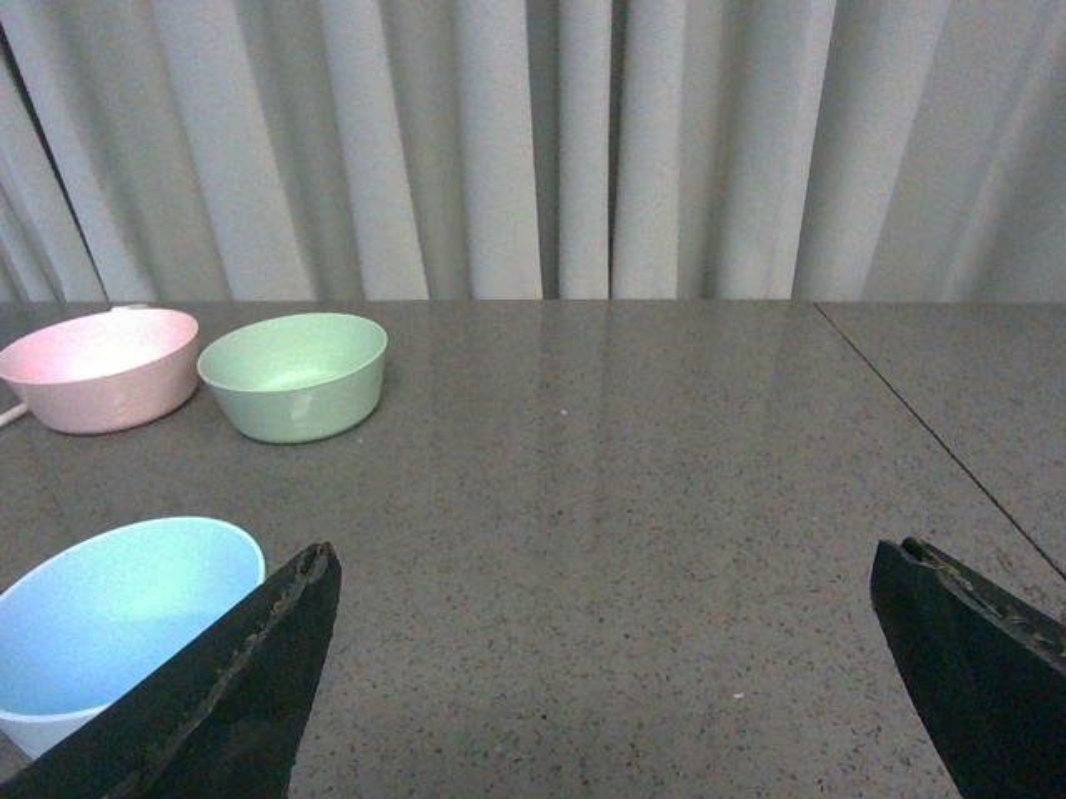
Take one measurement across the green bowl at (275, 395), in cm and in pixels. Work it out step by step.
True span ≈ 11.0 cm
Opposite edges: (202, 377), (382, 377)
Span in pixels = 382 − 202 = 180 px
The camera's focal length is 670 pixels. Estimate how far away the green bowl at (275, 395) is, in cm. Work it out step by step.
Depth = focal length × true span ÷ span in pixels = 670 × 11.0 ÷ 180 = 40.9 cm
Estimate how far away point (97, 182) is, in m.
0.59
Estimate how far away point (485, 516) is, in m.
0.35
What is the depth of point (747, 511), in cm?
35.6
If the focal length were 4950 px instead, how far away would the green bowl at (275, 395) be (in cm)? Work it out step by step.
Depth = focal length × true span ÷ span in pixels = 4950 × 11.0 ÷ 180 = 302.5 cm
